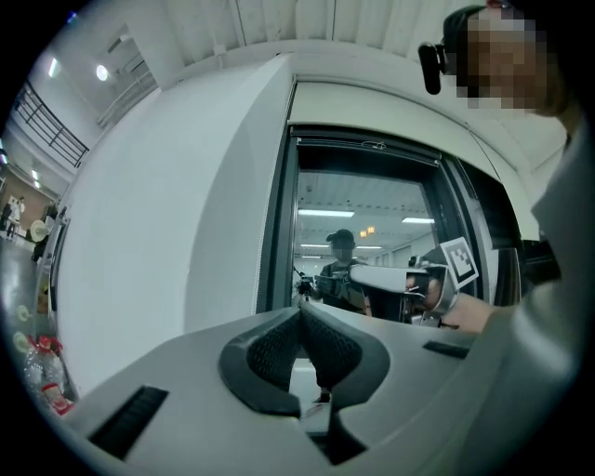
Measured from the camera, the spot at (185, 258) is 135 millimeters away.
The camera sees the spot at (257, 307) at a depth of 330 millimeters.
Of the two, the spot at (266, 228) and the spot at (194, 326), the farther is the spot at (266, 228).
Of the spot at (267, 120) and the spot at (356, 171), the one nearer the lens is the spot at (267, 120).
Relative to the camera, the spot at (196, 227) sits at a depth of 146 millimeters.
